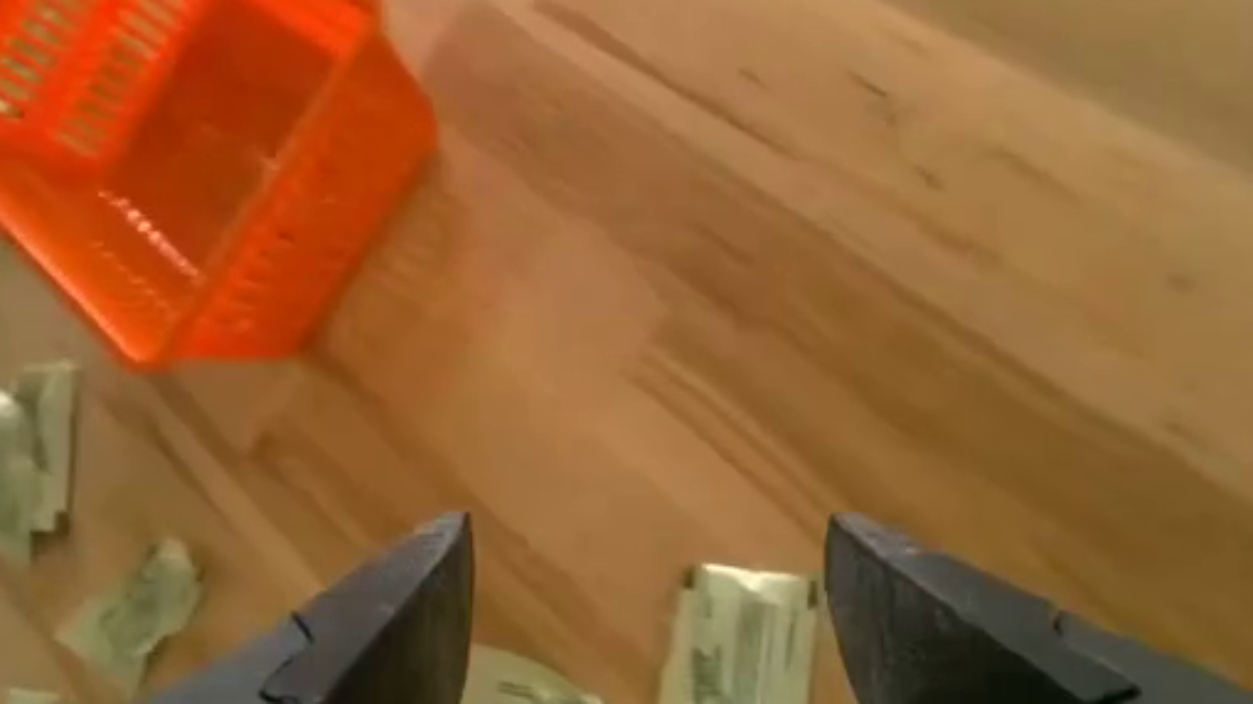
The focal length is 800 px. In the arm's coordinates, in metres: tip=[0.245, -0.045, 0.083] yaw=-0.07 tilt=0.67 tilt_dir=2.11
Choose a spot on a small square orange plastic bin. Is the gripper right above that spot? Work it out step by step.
Small square orange plastic bin: at (173, 116)
Where the gripper would land: (786, 546)
Offset right in the image ~ -0.213 m
Offset up in the image ~ 0.155 m
Image right, in the arm's axes = (cos(yaw), sin(yaw)) = (cos(-0.07), sin(-0.07)) = (0.998, -0.070)
Image up, in the arm's axes = (-sin(yaw), cos(yaw)) = (0.070, 0.998)
Move = offset right * image right + offset up * image up = -0.213 * (0.998, -0.070) + 0.155 * (0.070, 0.998) = (-0.202, 0.170) m
New position = tip + move = (0.245, -0.045) + (-0.202, 0.170) = (0.043, 0.125) m
Distance to move = sqrt((-0.202)**2 + 0.170**2) = 0.264 m
Lined up (within 0.02 m)? 0.264 >= 0.02, so no
